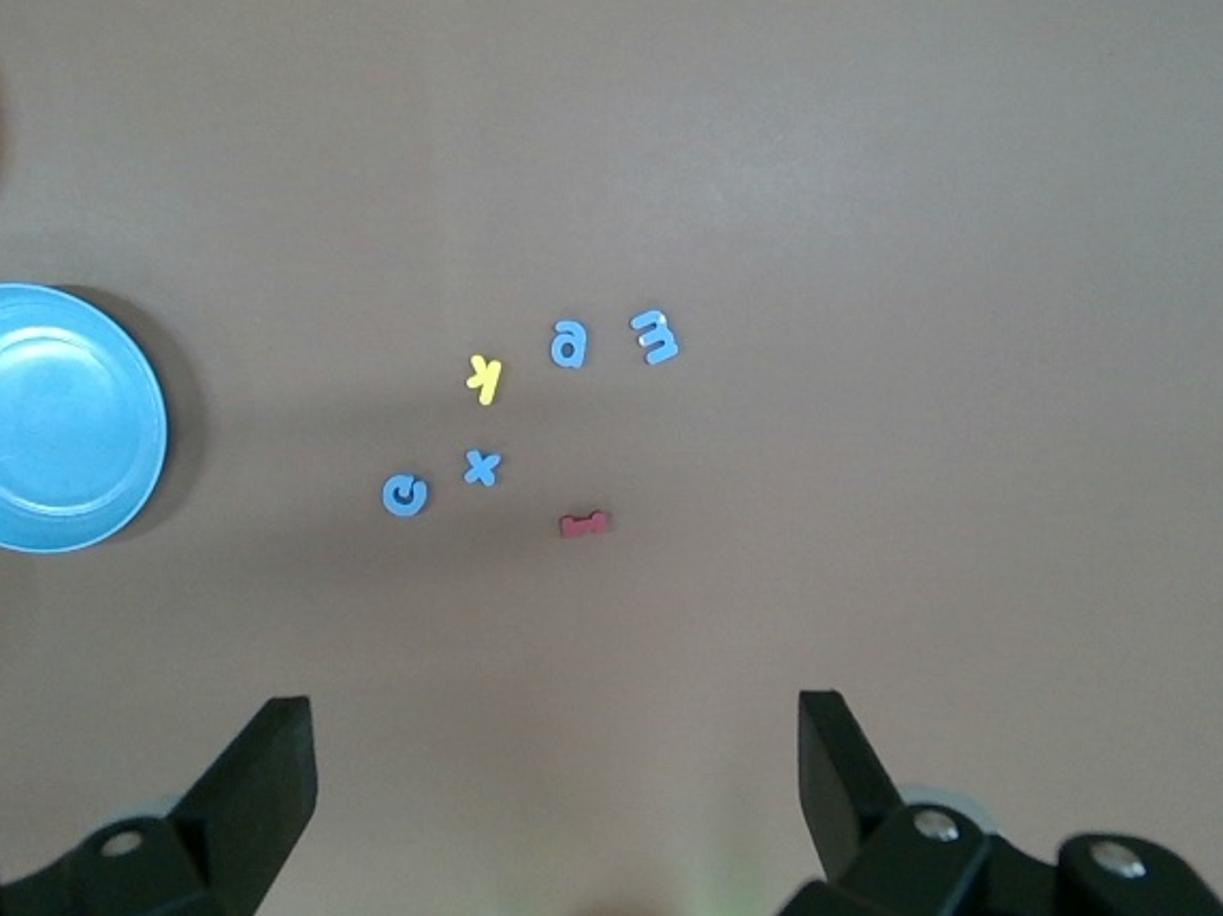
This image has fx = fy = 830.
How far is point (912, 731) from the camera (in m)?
0.65
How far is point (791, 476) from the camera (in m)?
0.62
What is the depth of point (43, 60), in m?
0.57
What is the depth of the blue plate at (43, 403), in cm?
61.6
